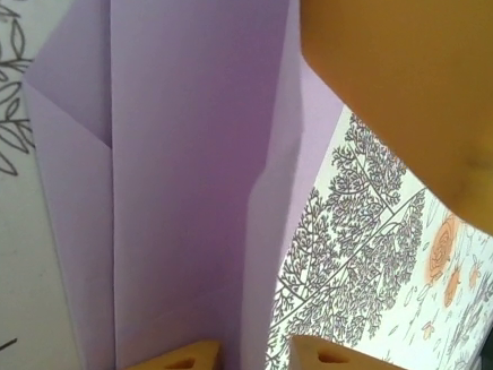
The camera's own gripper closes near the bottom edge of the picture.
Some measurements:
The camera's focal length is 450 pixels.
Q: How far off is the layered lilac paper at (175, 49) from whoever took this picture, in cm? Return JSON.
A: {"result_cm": 7.0}
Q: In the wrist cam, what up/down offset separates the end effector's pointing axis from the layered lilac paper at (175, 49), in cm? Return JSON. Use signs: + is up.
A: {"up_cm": 6.2}
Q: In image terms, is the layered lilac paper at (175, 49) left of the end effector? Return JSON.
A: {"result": true}
